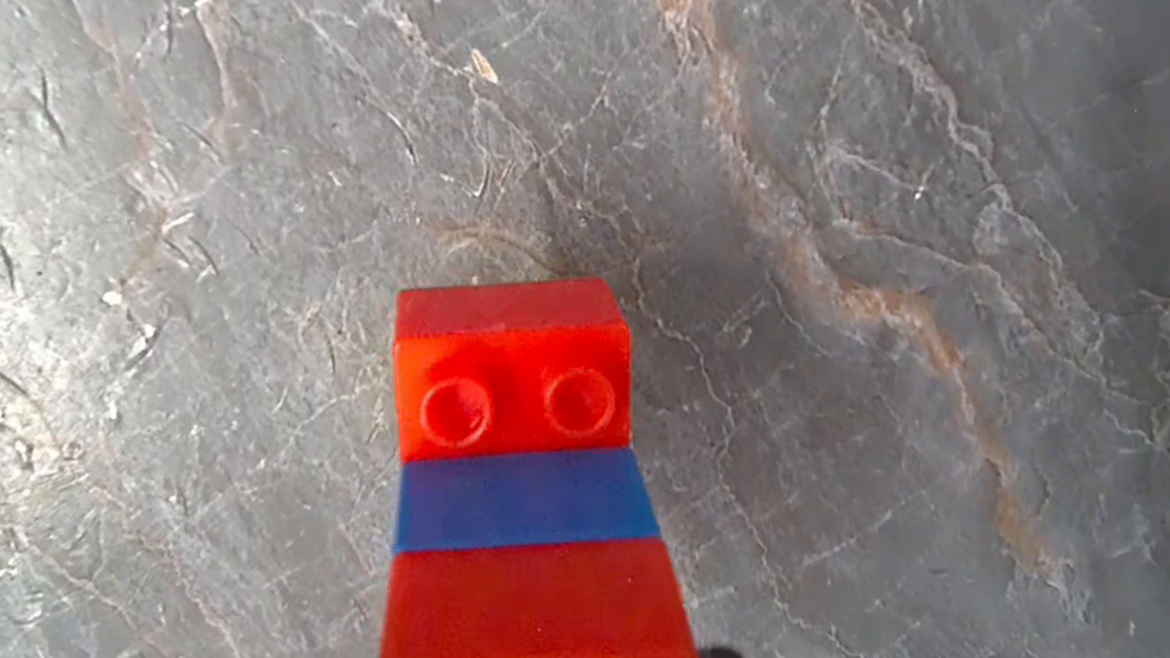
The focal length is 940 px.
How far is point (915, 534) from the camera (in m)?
0.206
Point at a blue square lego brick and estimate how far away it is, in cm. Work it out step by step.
Location: (572, 492)
Edge pixels: (399, 507), (647, 492)
Span in the image = sqrt((647 - 399)^2 + (507 - 492)^2) = 248 px
True span ≈ 3.0 cm
Distance = focal length * true span / span in the image = 940 * 3.0 / 248 = 11.4 cm
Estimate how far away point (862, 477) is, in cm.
20.1
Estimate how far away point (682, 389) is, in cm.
19.1
